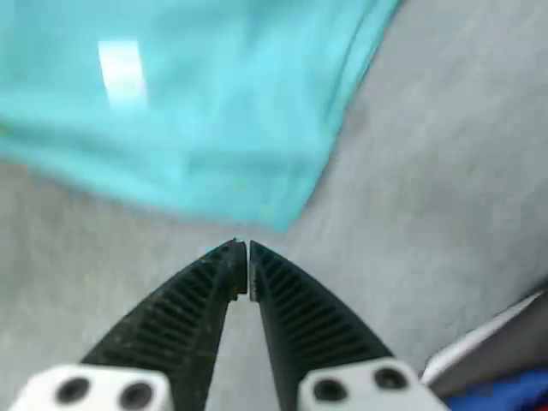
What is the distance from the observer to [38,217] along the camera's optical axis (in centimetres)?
20.2

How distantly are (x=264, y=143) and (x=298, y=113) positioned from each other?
21 mm

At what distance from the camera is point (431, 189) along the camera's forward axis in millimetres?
196

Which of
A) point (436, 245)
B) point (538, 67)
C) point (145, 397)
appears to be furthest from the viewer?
point (436, 245)

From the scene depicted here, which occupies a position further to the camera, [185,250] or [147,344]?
[185,250]

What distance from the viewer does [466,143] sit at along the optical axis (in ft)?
0.61

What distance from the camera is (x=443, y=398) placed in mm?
212

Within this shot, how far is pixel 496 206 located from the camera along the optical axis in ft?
0.65

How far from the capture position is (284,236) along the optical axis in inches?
8.07

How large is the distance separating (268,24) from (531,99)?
12.5cm

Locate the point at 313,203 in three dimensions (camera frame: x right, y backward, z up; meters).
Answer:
(0.023, -0.198, -0.001)

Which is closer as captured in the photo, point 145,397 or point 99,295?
point 145,397

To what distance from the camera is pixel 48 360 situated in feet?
0.78

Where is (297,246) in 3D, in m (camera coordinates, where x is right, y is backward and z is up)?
(0.015, -0.207, -0.024)

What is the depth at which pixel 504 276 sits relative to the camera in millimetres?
215

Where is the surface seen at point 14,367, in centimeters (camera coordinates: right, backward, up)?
(-15.6, -23.8, -10.3)

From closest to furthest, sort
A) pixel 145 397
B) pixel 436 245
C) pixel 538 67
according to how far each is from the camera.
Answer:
1. pixel 145 397
2. pixel 538 67
3. pixel 436 245

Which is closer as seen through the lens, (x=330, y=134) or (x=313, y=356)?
(x=313, y=356)

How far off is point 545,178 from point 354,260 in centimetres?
10.2

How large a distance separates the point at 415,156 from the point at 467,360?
4.75 inches

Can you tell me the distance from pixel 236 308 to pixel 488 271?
140 millimetres

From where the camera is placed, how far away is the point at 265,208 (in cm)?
19.9

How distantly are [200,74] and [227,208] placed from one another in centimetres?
6.6
